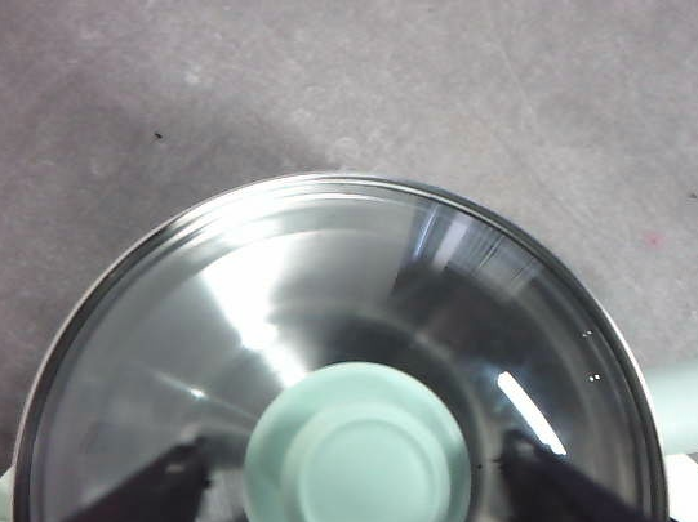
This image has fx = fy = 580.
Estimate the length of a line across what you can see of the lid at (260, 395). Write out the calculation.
Actual size ≈ 15.0 cm
Edges: (31, 395), (644, 395)
Size in pixels = 644 − 31 = 613 px
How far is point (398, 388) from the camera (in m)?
0.113
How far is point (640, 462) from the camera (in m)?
0.150
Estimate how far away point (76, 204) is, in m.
0.301
